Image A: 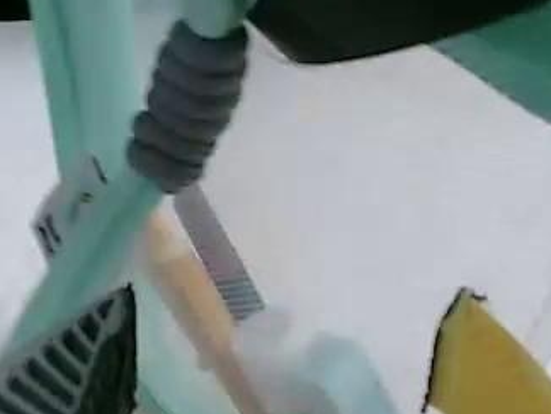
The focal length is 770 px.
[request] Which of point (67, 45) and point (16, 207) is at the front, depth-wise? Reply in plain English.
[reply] point (67, 45)
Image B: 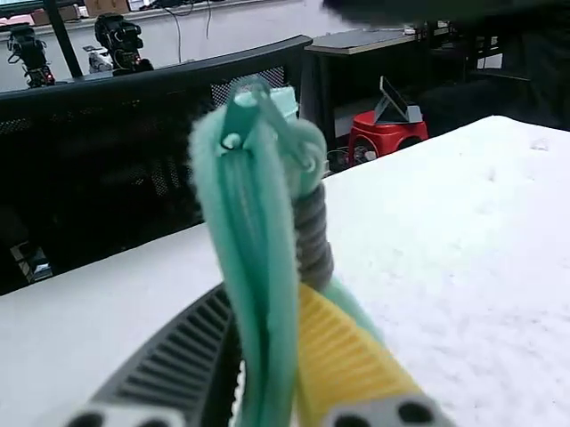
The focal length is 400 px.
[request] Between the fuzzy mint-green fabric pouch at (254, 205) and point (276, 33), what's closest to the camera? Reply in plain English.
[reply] The fuzzy mint-green fabric pouch at (254, 205), I think.
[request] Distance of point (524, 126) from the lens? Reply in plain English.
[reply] Point (524, 126) sits about 628 millimeters away.
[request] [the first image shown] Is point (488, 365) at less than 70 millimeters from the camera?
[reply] No
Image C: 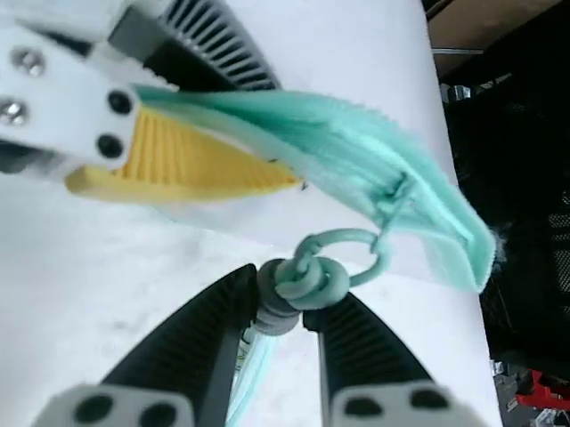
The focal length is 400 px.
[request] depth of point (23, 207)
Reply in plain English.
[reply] I'd estimate 246 millimeters.
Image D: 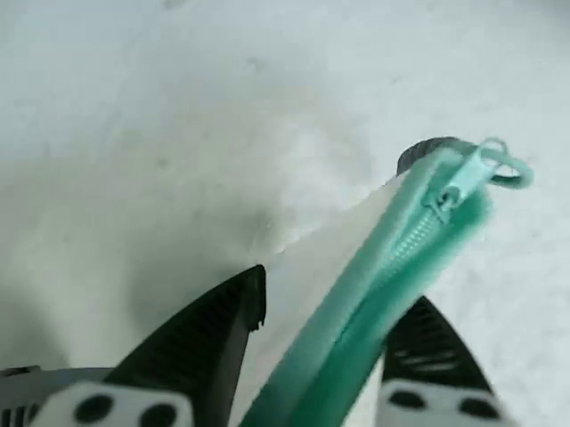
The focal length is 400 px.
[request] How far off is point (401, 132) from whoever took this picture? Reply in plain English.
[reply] 286 millimeters from the camera.
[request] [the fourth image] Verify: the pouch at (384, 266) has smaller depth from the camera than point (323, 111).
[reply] Yes
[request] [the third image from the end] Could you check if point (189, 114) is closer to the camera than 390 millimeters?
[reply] No
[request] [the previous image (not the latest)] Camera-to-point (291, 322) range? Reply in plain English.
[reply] It's about 134 millimeters away.
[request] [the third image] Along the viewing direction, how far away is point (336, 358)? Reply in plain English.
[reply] Point (336, 358) sits about 96 millimeters away.
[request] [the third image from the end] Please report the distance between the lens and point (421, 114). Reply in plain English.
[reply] The camera is 1550 millimeters from point (421, 114).
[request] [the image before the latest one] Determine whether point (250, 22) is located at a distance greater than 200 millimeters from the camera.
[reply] Yes
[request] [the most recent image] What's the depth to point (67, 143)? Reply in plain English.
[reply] Its depth is about 296 millimeters.
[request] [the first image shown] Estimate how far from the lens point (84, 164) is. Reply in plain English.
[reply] 192 millimeters, roughly.
